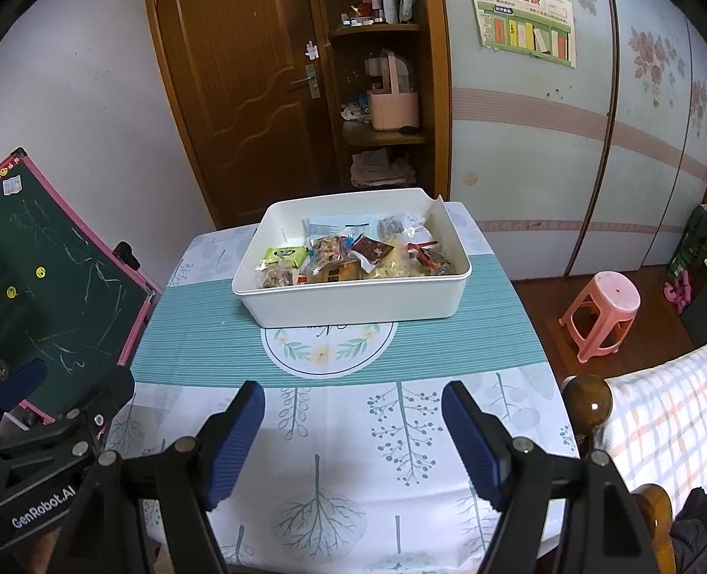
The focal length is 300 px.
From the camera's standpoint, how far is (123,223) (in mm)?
926

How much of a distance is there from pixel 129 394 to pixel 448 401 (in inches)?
5.79

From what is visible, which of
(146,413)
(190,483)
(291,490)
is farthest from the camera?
(146,413)

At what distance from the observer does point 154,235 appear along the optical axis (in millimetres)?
1142

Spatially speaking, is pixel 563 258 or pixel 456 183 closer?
pixel 456 183

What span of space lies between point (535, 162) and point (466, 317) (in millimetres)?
892

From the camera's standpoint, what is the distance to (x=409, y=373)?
34.3 cm

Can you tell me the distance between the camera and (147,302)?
71.8cm

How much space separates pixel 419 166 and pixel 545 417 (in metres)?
1.07

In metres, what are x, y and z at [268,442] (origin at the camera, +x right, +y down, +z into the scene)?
(-0.099, 0.179, 0.297)

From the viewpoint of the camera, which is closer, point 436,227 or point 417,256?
point 417,256

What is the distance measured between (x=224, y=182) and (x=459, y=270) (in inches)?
63.50

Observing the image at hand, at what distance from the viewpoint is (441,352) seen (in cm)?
35.9

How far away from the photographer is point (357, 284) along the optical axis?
34.4cm

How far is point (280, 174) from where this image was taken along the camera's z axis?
5.132 ft

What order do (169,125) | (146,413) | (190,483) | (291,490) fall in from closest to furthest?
1. (190,483)
2. (291,490)
3. (146,413)
4. (169,125)

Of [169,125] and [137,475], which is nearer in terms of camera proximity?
[137,475]

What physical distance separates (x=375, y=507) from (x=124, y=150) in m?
1.47

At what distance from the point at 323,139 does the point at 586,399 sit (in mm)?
1556

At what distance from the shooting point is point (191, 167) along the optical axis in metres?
1.44

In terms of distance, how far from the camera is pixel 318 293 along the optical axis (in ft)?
1.18

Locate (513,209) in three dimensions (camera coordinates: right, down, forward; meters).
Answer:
(0.644, -0.325, 1.038)

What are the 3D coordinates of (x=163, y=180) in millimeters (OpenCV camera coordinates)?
(-958, -558, 1200)
